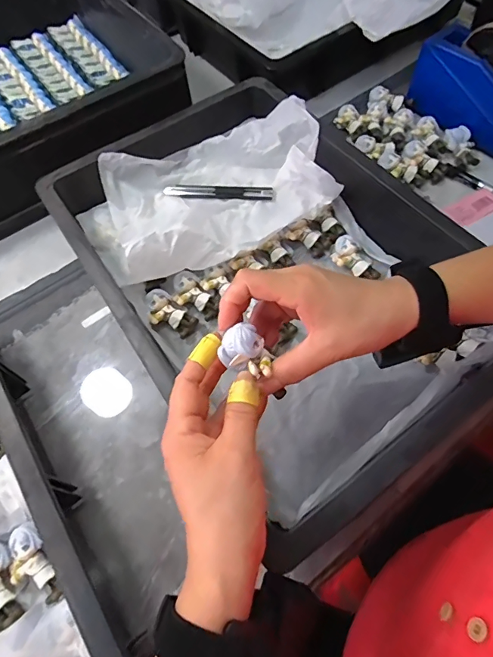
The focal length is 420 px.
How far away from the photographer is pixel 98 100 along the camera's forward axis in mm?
493

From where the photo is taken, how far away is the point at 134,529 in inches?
15.05

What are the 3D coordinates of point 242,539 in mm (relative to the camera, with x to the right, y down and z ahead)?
(-2, 112, 237)

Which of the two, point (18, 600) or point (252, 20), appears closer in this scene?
point (18, 600)

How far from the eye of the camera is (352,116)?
561 millimetres

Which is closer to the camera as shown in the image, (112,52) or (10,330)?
(10,330)

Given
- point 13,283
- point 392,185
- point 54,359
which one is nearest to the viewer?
point 392,185

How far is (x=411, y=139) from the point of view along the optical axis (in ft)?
1.777

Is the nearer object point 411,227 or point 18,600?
point 18,600

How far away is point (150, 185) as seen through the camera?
511 mm

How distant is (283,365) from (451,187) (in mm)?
379

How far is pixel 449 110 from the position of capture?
52.3cm

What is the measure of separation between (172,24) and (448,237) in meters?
0.607

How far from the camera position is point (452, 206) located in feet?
1.634

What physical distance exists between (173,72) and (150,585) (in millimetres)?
557

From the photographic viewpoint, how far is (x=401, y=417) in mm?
351

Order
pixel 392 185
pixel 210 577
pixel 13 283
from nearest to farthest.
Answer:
pixel 210 577 → pixel 392 185 → pixel 13 283

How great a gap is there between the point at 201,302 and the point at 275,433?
0.156 m

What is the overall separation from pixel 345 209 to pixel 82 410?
36.5 centimetres

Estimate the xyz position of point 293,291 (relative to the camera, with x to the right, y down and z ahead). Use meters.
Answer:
(0.032, -0.026, 0.281)

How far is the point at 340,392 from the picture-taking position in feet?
1.359

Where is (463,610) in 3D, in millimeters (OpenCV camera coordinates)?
(128, 165, 264)

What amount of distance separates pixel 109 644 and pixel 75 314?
0.318 m
